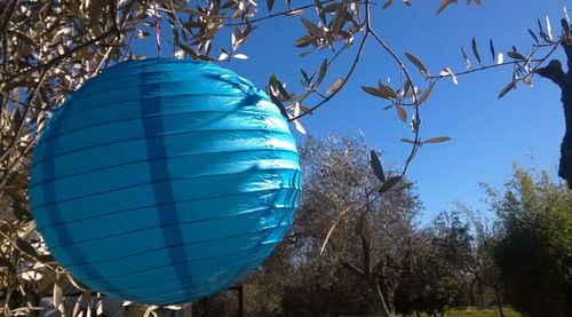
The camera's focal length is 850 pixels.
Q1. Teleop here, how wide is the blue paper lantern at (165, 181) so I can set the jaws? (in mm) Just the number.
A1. 300

